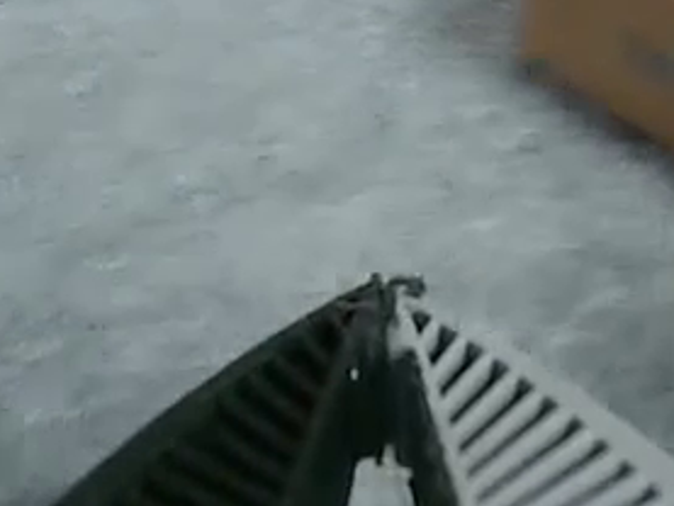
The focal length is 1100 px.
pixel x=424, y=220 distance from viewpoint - 0.263 m
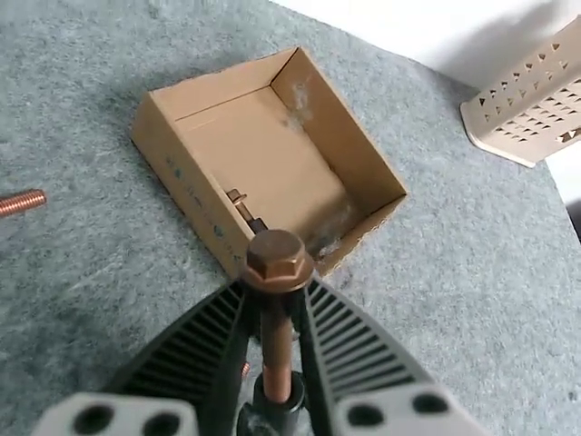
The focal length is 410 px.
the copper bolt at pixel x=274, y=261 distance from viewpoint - 0.110 m
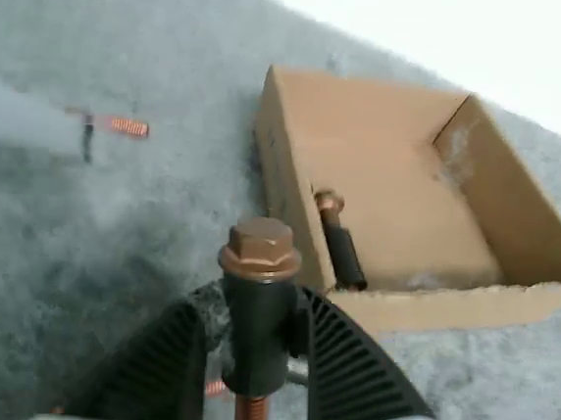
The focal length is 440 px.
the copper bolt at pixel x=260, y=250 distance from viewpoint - 0.106 m
